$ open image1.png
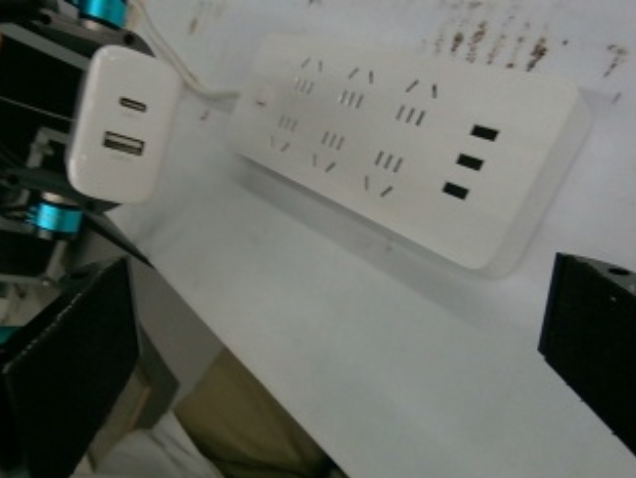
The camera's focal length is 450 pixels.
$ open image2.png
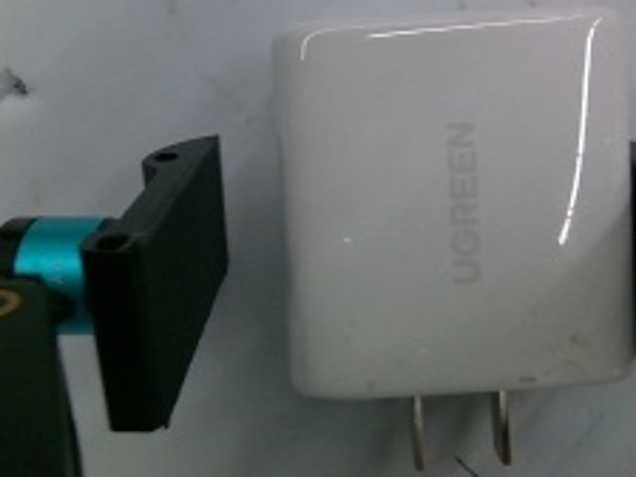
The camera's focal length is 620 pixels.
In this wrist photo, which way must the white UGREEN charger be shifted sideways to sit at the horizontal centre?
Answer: left
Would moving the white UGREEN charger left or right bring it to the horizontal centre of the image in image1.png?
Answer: right
